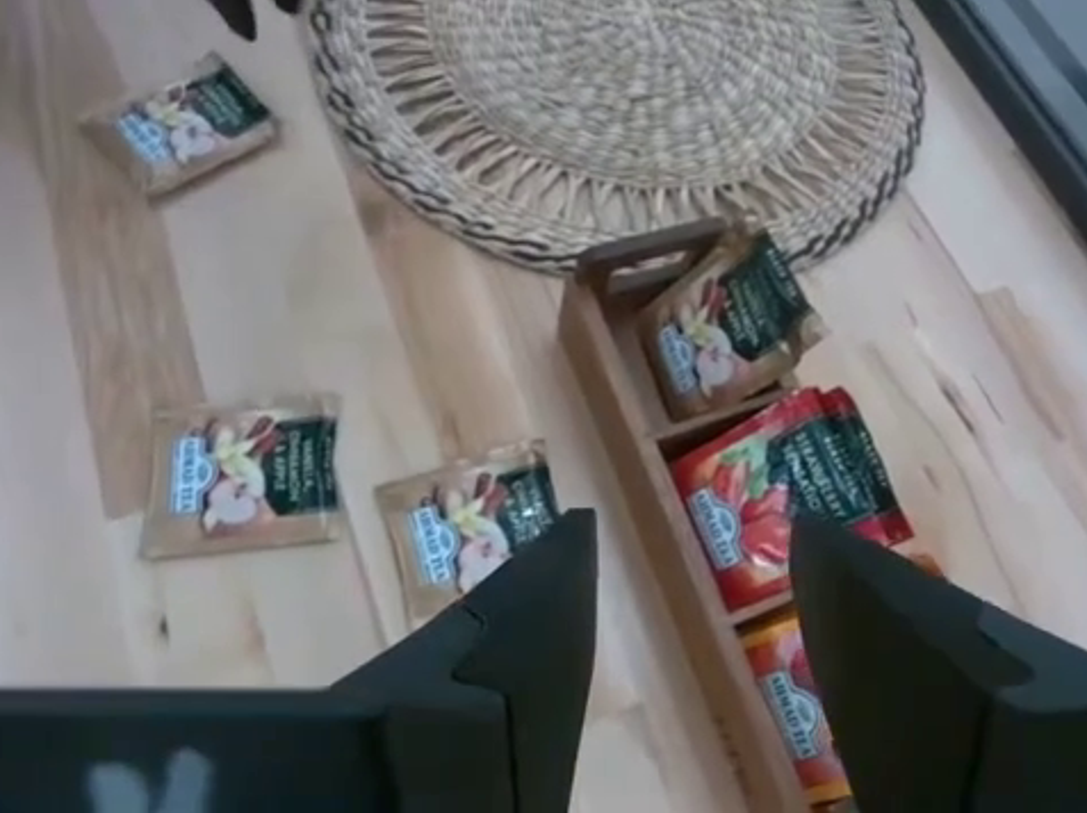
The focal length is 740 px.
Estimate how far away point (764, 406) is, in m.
0.31
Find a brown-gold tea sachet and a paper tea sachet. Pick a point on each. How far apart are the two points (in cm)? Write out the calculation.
Brown-gold tea sachet: pixel (730, 326), depth ≈ 31.8 cm
Paper tea sachet: pixel (244, 483), depth ≈ 30.7 cm
Offset across the image ≈ 21.4 cm
Depth offset = 31.8 - 30.7 = 1.1 cm
Straight-line distance = √(offset across the image² + depth offset²) = √(21.4² + 1.1²) = 21.4 cm
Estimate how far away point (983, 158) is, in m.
0.46
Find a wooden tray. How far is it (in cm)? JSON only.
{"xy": [605, 299], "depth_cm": 33.9}
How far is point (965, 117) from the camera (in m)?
0.47
